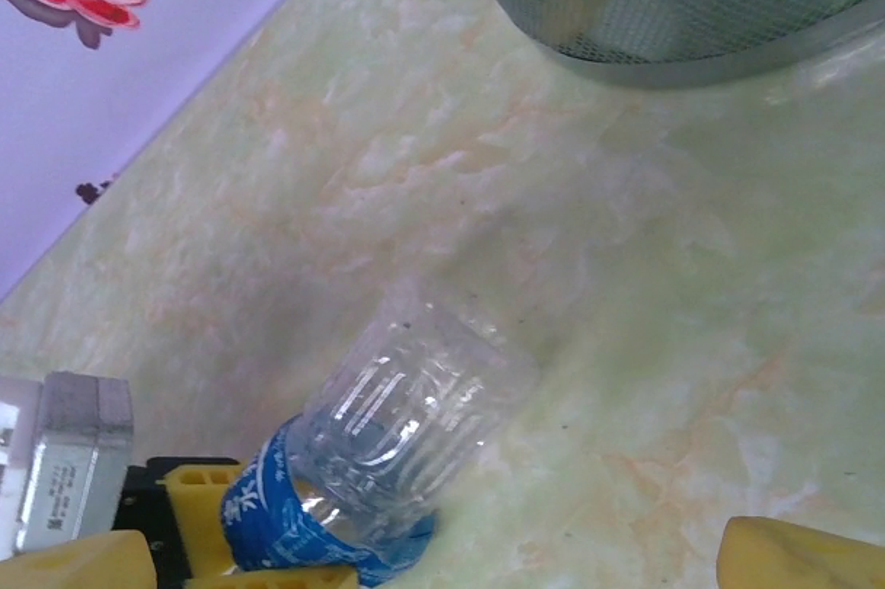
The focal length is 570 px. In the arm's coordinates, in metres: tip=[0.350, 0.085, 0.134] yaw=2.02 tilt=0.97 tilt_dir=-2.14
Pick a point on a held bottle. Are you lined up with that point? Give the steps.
Held bottle: at (398, 419)
Where the gripper would land if lowered straight down: (658, 537)
Error right in the image ≈ -0.068 m
Error up in the image ≈ 0.042 m
Image right, in the arm's axes = (cos(yaw), sin(yaw)) = (cos(2.02), sin(2.02)) = (-0.434, 0.901)
Image up, in the arm's axes = (-sin(yaw), cos(yaw)) = (-0.901, -0.434)
Move = error right × image right + error up × image up = -0.068 × (-0.434, 0.901) + 0.042 × (-0.901, -0.434) = (-0.008, -0.079) m
Target = tip + move = (0.350, 0.085) + (-0.008, -0.079) = (0.342, 0.006) m
Distance to move = √((-0.008)² + (-0.079)²) = 0.079 m
Lined up (within 0.02 m)? 0.079 ≥ 0.02, so no
